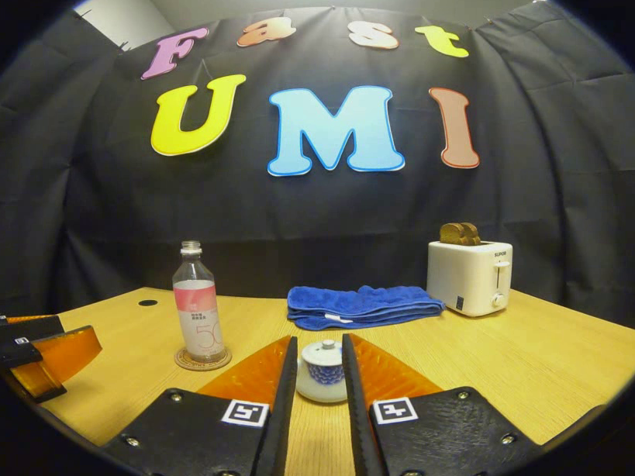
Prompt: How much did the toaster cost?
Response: Can't tell from the photo.

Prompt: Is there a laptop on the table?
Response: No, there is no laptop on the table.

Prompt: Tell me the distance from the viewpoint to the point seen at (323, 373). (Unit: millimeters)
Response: 224

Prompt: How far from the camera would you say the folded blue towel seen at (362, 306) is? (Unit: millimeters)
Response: 524

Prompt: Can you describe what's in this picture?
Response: A gripper with orange fingers faces a small lidded cup on a wooden table, with a bottle, a blue cloth and a toaster further back, and colourful letters on a black backdrop.

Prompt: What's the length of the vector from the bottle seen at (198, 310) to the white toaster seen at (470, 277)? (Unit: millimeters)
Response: 491

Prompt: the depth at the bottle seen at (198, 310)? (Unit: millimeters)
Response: 300

